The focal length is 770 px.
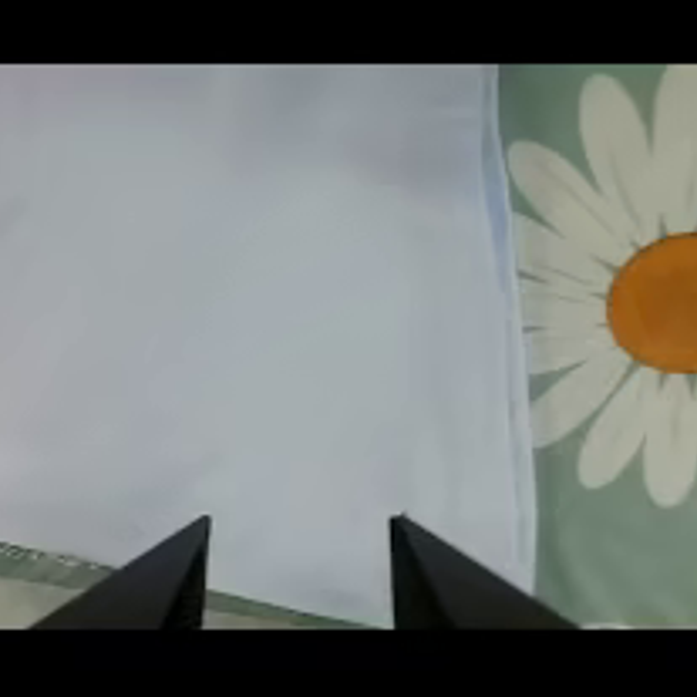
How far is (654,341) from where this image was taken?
221 mm

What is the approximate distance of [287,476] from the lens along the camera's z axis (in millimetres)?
293

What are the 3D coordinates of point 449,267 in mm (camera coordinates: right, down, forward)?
(30, -24, 235)

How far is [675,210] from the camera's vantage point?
206 millimetres

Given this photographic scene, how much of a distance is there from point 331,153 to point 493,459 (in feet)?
0.368

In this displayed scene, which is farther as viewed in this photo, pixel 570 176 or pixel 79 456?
pixel 79 456

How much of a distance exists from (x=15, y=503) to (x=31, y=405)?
6.3 cm

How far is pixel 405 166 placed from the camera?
0.737 ft

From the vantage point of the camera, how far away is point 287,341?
26.5cm

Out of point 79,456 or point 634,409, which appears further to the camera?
point 79,456

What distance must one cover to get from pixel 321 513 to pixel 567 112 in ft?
0.546

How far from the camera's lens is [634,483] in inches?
9.43

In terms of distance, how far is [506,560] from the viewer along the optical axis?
269 millimetres

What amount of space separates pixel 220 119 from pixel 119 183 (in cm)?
4.7

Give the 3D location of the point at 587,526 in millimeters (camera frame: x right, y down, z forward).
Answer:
(76, 57, 250)

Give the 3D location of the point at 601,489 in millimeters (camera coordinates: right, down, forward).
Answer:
(79, 44, 245)

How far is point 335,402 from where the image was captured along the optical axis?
0.271 meters

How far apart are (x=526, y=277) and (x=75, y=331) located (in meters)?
0.172

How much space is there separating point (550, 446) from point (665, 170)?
9.0 centimetres

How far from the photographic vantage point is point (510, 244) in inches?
8.86
